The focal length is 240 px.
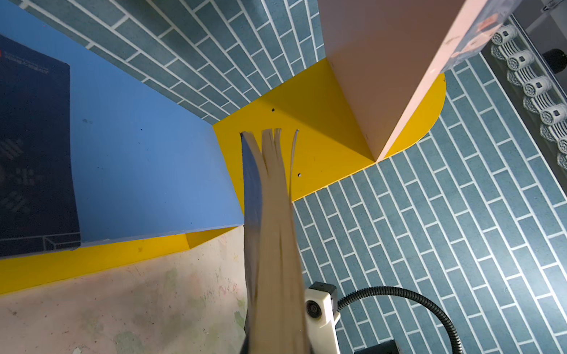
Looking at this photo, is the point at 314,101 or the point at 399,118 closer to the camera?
the point at 399,118

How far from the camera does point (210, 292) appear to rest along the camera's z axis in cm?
49.7

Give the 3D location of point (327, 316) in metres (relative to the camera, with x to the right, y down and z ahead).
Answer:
(0.044, 0.133, 0.244)

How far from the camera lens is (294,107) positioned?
1.478 feet

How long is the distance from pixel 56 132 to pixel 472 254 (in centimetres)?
88.4

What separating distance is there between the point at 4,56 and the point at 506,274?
97.6cm

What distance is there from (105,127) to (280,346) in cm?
26.4

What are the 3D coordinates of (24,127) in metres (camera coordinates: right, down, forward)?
(-0.171, -0.031, 0.155)

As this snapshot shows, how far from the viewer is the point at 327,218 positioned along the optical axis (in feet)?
2.576

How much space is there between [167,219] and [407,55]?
26.2 centimetres

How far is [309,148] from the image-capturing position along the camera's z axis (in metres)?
0.437

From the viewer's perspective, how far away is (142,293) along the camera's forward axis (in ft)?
1.173

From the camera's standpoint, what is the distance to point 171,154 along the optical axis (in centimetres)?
31.9

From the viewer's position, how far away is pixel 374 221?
749 mm

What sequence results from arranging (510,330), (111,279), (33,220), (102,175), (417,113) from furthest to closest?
1. (510,330)
2. (417,113)
3. (111,279)
4. (102,175)
5. (33,220)

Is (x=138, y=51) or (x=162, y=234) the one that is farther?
(x=138, y=51)

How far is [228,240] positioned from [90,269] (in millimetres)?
377

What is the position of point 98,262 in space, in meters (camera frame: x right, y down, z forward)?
(-0.243, 0.105, 0.307)

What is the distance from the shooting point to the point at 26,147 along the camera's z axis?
153 millimetres

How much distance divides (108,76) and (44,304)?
0.241 meters

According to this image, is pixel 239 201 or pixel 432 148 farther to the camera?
pixel 432 148

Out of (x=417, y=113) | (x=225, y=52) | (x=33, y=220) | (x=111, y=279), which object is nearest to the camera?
(x=33, y=220)

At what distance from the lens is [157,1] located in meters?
0.399
